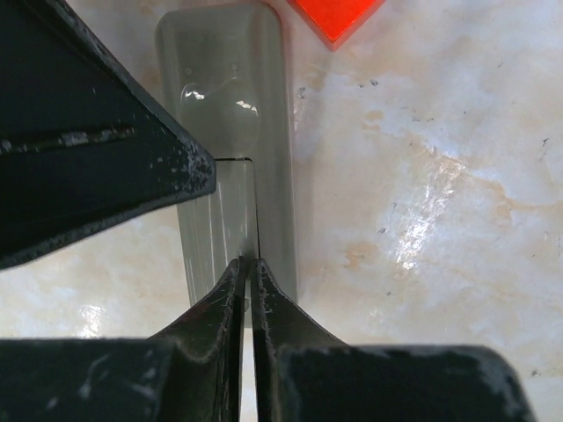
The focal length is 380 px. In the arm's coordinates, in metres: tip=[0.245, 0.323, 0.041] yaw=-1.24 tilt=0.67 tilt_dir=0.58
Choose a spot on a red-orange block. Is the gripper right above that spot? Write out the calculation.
Red-orange block: pixel (334, 17)
Going straight down, the gripper lands at: (261, 244)
Offset right in the picture ≈ 0.028 m
Offset up in the picture ≈ 0.088 m
Picture right, in the arm's axes = (cos(yaw), sin(yaw)) = (cos(-1.24), sin(-1.24)) = (0.325, -0.946)
Picture up, in the arm's axes = (-sin(yaw), cos(yaw)) = (0.946, 0.325)
Move = offset right × picture right + offset up × picture up = 0.028 × (0.325, -0.946) + 0.088 × (0.946, 0.325) = (0.092, 0.002) m
Goal = tip + move = (0.245, 0.323) + (0.092, 0.002) = (0.337, 0.325) m
Distance to move = √(0.092² + 0.002²) = 0.092 m
Lined up (within 0.02 m)? 0.092 ≥ 0.02, so no
